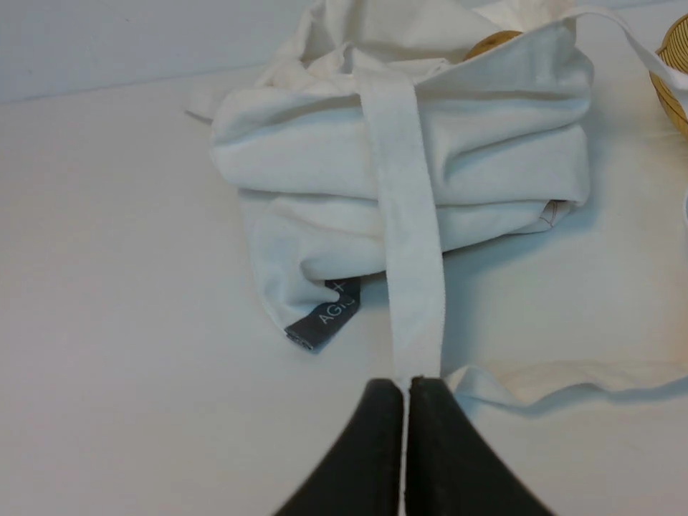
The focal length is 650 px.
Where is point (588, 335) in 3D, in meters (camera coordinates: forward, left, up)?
(0.291, -0.112, -0.036)

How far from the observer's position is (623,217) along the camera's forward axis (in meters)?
0.344

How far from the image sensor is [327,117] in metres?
0.291

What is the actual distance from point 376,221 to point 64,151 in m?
0.304

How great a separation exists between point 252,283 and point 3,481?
0.473 feet

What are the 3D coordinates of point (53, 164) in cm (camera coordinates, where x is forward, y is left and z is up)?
(48.6, 20.8, 6.7)

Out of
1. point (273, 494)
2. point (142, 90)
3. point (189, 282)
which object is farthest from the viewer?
point (142, 90)

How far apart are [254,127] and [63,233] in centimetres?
18.7

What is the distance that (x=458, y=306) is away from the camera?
318 millimetres

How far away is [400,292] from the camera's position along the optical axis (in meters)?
0.278

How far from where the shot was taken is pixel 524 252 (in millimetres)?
337

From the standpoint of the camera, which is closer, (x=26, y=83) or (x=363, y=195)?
(x=363, y=195)

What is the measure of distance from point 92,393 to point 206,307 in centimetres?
6.8

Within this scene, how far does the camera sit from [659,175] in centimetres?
36.4

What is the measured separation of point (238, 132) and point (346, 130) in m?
0.051

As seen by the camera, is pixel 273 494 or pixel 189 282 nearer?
pixel 273 494

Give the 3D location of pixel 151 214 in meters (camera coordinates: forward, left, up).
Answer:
(0.422, 0.122, 0.027)

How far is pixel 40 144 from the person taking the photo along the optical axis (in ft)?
1.673

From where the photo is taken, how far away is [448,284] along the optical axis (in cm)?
33.0

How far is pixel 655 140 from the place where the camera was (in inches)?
15.26

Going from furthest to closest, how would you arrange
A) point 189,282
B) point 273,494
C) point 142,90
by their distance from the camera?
1. point 142,90
2. point 189,282
3. point 273,494

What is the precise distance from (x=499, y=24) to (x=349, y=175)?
0.599 ft
